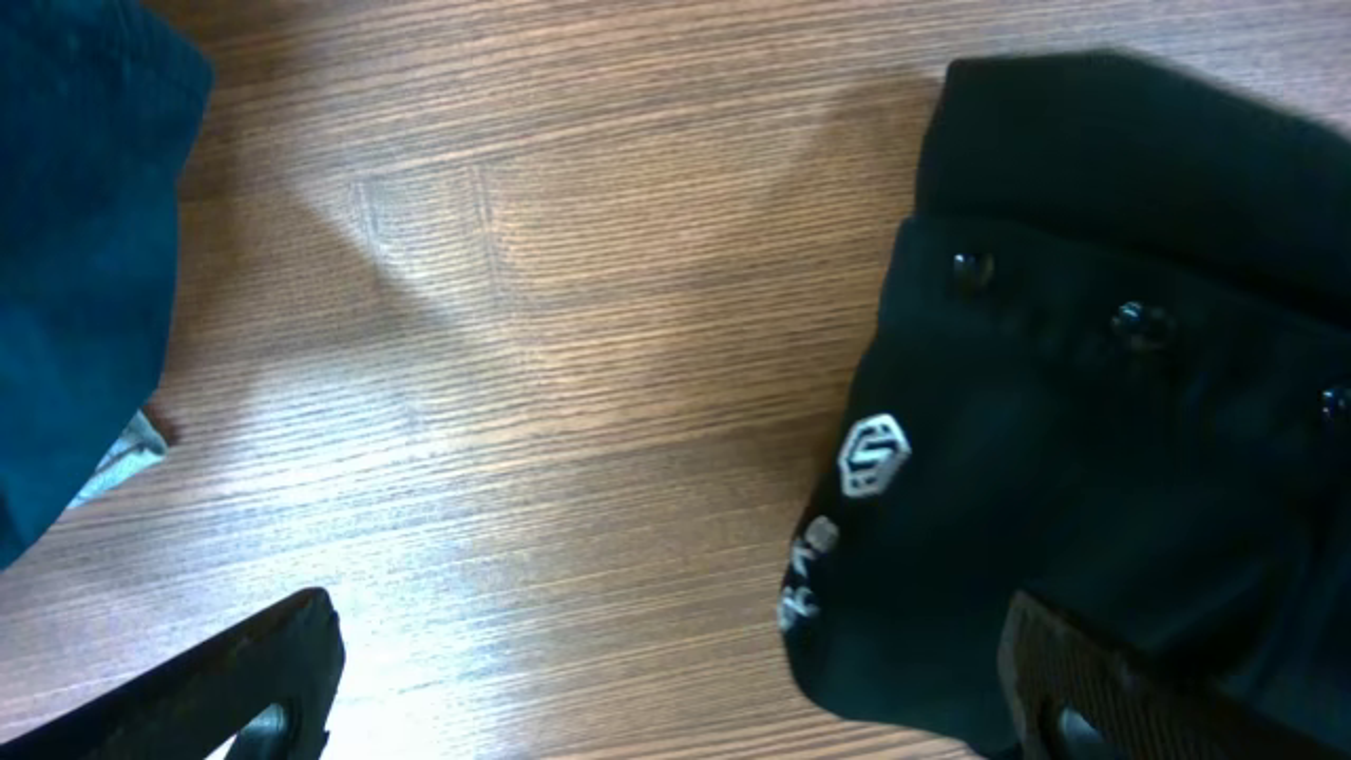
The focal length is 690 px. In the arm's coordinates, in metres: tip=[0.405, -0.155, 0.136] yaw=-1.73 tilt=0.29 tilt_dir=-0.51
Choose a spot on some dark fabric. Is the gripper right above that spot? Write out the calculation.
Dark fabric: at (106, 83)
Going straight down, the gripper lands at: (632, 400)
Gap right in the picture ~ -0.124 m
Gap up in the picture ~ 0.089 m
Picture right, in the arm's axes = (cos(yaw), sin(yaw)) = (cos(-1.73), sin(-1.73)) = (-0.159, -0.987)
Picture up, in the arm's axes = (-sin(yaw), cos(yaw)) = (0.987, -0.159)
Move = gap right * picture right + gap up * picture up = -0.124 * (-0.159, -0.987) + 0.089 * (0.987, -0.159) = (0.108, 0.108) m
Target = tip + move = (0.405, -0.155) + (0.108, 0.108) = (0.513, -0.047) m
Distance to move = sqrt(0.108**2 + 0.108**2) = 0.153 m
Lined up (within 0.02 m)? 0.153 >= 0.02, so no
